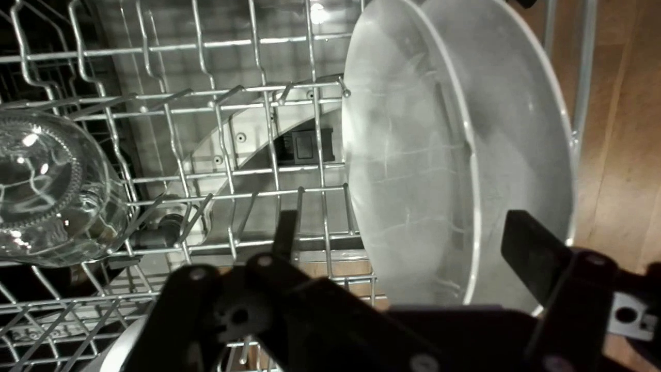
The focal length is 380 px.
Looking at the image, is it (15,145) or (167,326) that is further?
(15,145)

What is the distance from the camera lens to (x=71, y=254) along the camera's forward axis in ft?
0.704

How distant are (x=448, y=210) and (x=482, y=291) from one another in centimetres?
4.6

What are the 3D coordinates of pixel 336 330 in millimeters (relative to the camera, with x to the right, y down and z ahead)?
(1, 31, 81)

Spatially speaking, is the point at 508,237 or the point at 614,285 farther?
the point at 508,237

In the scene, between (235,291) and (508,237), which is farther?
(508,237)

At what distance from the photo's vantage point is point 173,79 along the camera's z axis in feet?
2.347

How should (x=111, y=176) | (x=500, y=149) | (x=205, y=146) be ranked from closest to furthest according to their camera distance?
(x=500, y=149), (x=111, y=176), (x=205, y=146)

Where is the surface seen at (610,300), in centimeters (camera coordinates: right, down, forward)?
(6.6, 2.7, 9.0)

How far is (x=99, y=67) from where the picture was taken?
2.270 feet

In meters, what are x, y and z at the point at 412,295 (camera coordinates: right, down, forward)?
(0.045, 0.061, 0.212)

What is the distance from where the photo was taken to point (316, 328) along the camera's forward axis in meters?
0.086

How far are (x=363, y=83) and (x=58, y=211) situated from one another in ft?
0.645

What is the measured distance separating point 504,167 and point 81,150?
8.33 inches

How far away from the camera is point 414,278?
21.5 cm

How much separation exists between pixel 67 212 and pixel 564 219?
230mm

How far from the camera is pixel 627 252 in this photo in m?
1.028

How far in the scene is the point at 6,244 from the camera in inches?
7.41

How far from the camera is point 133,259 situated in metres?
0.327

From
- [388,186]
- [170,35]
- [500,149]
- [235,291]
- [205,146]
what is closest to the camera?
[235,291]

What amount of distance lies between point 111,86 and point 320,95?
0.548 meters

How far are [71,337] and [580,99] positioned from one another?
49.3 centimetres

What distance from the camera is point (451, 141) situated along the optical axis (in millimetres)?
167
